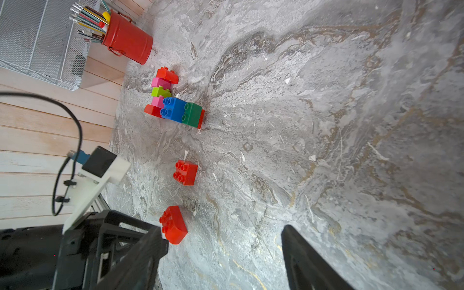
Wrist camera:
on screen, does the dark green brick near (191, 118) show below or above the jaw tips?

Above

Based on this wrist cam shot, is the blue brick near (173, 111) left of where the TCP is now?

Yes

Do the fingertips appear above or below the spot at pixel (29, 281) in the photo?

Above

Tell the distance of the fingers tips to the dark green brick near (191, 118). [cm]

About 18.3 cm

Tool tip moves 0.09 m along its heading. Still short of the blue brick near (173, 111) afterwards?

Yes

